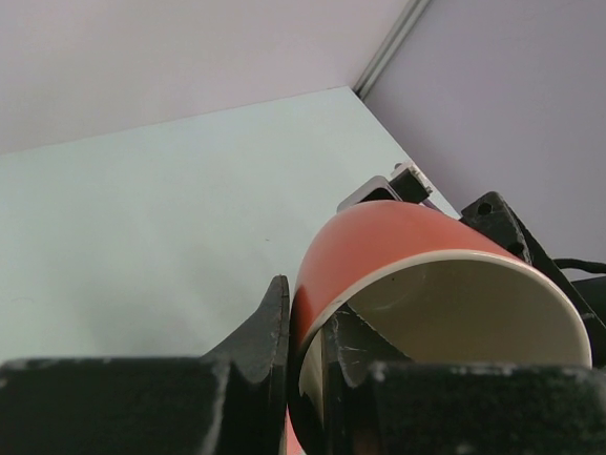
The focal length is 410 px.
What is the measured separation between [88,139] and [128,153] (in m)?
0.052

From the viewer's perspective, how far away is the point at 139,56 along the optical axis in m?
0.509

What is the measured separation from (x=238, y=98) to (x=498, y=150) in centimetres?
50.1

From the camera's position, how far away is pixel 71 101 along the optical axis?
501mm

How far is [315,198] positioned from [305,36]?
26.4 cm

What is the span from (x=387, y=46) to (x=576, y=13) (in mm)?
341

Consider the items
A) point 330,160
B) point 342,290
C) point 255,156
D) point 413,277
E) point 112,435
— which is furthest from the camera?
point 330,160

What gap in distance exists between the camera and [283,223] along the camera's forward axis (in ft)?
2.044

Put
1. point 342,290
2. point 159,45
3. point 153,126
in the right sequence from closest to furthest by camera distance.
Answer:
point 342,290 < point 159,45 < point 153,126

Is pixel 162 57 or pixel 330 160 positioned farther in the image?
pixel 330 160

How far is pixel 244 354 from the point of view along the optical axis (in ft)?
0.262

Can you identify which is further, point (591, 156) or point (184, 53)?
point (591, 156)

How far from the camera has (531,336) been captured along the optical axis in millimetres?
125

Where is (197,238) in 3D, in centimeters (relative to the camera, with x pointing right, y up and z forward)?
(-13.9, -1.4, 54.7)

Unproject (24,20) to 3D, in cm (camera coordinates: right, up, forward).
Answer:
(-26.4, 19.7, 39.9)

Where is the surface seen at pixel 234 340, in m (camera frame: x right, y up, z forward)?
(-0.015, -0.025, 0.088)

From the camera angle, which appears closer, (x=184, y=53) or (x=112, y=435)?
(x=112, y=435)

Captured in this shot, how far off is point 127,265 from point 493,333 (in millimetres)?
442

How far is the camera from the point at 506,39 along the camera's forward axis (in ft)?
2.357

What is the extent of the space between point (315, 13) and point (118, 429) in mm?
708

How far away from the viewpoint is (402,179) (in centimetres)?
26.8

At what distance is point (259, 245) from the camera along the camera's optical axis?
22.97 inches

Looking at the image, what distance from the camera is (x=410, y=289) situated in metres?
0.183
